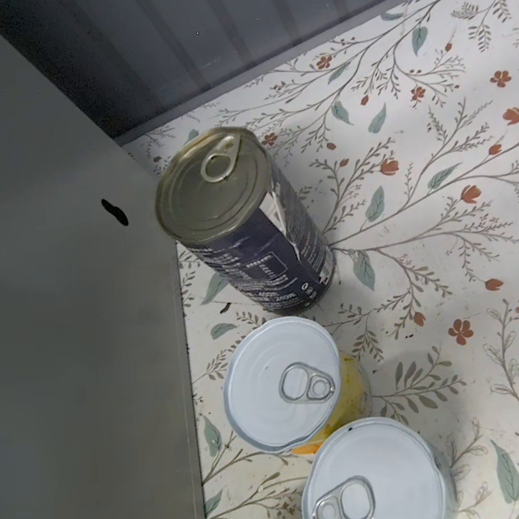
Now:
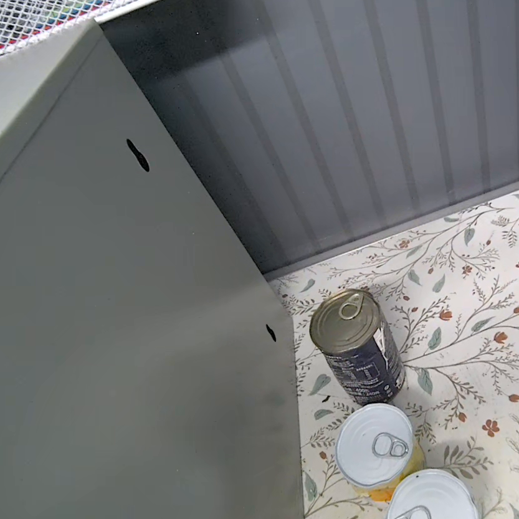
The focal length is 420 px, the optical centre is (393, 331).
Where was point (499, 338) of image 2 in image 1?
[469, 195]
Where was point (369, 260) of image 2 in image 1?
[274, 92]
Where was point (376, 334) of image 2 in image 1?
[264, 204]
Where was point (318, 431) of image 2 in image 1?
[217, 356]
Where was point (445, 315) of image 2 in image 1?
[388, 167]
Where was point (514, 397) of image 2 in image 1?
[493, 284]
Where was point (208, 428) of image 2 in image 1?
out of view
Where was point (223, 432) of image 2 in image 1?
out of view
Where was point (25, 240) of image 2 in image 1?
out of view
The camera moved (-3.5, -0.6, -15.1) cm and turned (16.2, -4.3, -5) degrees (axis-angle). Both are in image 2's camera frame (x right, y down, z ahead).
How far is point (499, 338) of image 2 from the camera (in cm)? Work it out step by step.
In image 1: (469, 195)
Lens distortion: small, but non-square pixels can throw off triangulation
Estimated depth ≈ 48.5 cm
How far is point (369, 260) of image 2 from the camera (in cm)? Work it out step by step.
In image 1: (274, 92)
Lens distortion: small, but non-square pixels can throw off triangulation
Estimated depth ≈ 62.1 cm
